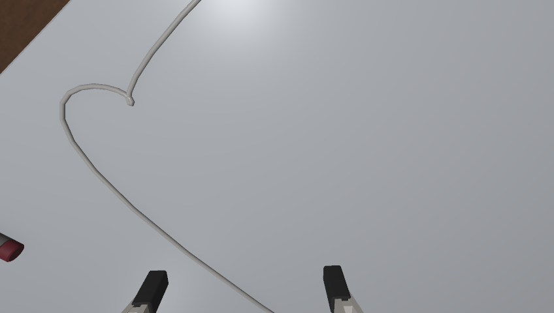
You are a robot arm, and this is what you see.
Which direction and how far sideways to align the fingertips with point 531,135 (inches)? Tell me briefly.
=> Roughly 6.9 inches to the right.
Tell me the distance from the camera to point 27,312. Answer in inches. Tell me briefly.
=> About 10.7 inches.
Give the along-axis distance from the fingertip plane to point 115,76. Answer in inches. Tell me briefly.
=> 3.3 inches forward.
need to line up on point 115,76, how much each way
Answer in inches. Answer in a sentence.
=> Move the gripper 3.5 inches to the left and 3.4 inches up.
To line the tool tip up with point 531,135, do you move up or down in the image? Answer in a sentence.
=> It's up.
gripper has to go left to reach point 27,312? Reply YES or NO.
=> YES
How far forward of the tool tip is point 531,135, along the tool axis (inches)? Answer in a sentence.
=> That'd be 2.3 inches.
